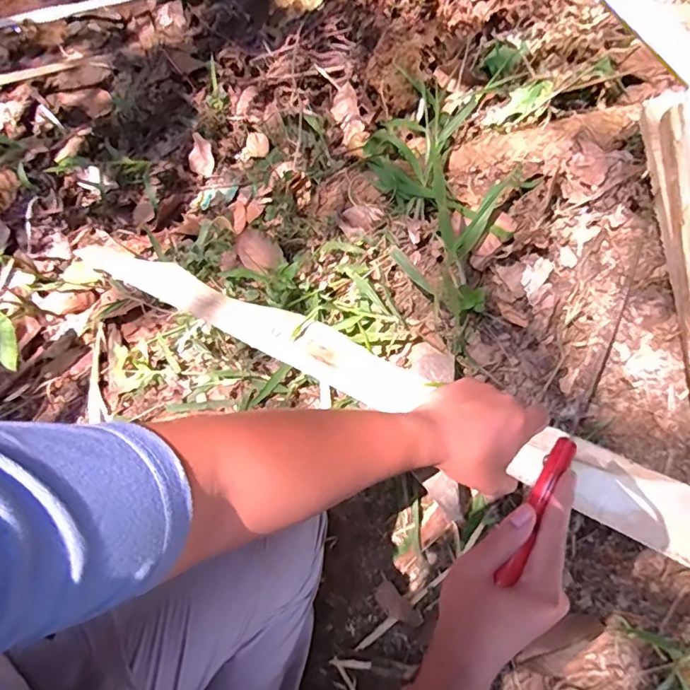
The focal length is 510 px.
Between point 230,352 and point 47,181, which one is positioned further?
point 47,181

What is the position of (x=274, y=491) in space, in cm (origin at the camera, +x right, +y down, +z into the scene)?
(-4.6, 9.7, 33.7)

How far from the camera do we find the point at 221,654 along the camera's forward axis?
50.5 centimetres

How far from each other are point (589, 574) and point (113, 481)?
0.542m

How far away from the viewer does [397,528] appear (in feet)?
2.054

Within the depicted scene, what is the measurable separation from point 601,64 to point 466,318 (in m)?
0.622

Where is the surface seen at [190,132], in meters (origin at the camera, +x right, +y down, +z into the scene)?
(-0.344, -0.473, 1.136)

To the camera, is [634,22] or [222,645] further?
[634,22]

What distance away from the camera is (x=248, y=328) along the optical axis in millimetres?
638

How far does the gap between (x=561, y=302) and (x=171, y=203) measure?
829 millimetres

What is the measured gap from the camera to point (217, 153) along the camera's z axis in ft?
3.716

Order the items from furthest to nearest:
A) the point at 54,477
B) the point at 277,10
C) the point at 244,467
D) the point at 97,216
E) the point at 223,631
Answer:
the point at 277,10 > the point at 97,216 > the point at 223,631 > the point at 244,467 > the point at 54,477

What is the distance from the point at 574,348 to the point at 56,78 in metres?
1.299

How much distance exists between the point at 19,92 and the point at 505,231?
121.2cm

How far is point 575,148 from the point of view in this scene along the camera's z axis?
0.646 metres

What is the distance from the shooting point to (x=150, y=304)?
37.76 inches

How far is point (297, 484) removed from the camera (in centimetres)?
34.8

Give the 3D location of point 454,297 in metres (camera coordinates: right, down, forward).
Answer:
(0.125, -0.054, 0.585)

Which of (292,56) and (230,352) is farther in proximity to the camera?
(292,56)

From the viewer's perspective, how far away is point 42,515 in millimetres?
224

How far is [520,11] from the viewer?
1067mm

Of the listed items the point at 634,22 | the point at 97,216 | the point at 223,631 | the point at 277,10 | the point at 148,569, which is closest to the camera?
the point at 148,569

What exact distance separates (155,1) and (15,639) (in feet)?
5.249
